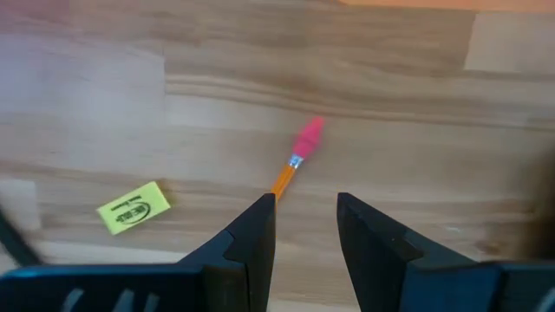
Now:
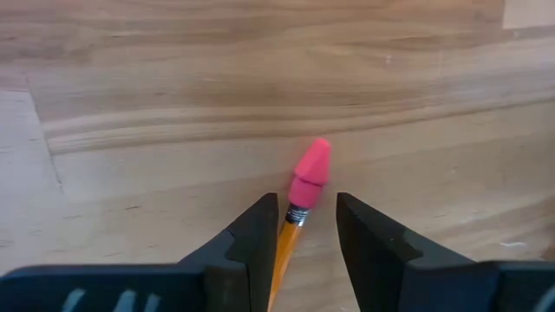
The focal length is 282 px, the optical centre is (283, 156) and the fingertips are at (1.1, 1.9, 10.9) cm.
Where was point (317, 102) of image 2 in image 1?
[325, 94]
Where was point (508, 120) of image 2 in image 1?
[460, 134]
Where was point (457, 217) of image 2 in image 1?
[406, 196]
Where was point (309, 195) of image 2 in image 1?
[305, 149]
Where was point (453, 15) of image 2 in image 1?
[427, 54]
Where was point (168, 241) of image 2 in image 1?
[217, 162]
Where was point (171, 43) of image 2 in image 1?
[247, 43]
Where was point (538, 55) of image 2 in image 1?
[488, 92]
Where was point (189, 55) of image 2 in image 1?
[255, 51]
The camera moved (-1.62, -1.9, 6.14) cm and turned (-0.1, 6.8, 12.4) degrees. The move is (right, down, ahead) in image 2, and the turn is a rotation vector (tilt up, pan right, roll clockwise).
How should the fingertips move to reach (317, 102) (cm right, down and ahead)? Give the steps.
Match in image 1: (325, 94)
Lens distortion: small
Without the rotation = (325, 94) rotated by (0.1, -6.8, -12.4) degrees = (277, 90)
Parallax in x = 277 - 317 = -40 px
Pixels from centre = 277 - 283 = -6 px
Depth = (focal length * move right - pixels from centre * move ahead) / parallax = (282 * (-1.62) - (-6) * 6.14) / (-40) = (-456.84 - (-36.84)) / (-40) = -420 / (-40) = 10.5 cm
Right of the camera = (x - centre x) * depth / focal length = (317 - 283) * 10.5 / 282 = 1.3 cm
Down from the camera = (y - centre y) * depth / focal length = (102 - 156) * 10.5 / 282 = -2.0 cm
From the fingertips = (right, down, depth) - fingertips = (1.3, -2.0, 10.5) - (1.1, 1.9, 10.9) = (0.2, -3.9, -0.4) cm
Between the fingers? no
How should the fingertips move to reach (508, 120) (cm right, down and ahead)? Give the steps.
Match in image 1: (460, 134)
Lens distortion: small
Without the rotation = (460, 134) rotated by (0.1, -6.8, -12.4) degrees = (409, 103)
Parallax in x = 409 - 508 = -99 px
Pixels from centre = 409 - 283 = 126 px
Depth = (focal length * move right - pixels from centre * move ahead) / parallax = (282 * (-1.62) - 126 * 6.14) / (-99) = (-456.84 - 773.64) / (-99) = -1230.48 / (-99) = 12.4 cm
Right of the camera = (x - centre x) * depth / focal length = (508 - 283) * 12.4 / 282 = 9.9 cm
Down from the camera = (y - centre y) * depth / focal length = (120 - 156) * 12.4 / 282 = -1.6 cm
From the fingertips = (right, down, depth) - fingertips = (9.9, -1.6, 12.4) - (1.1, 1.9, 10.9) = (8.8, -3.5, 1.5) cm
Between the fingers? no
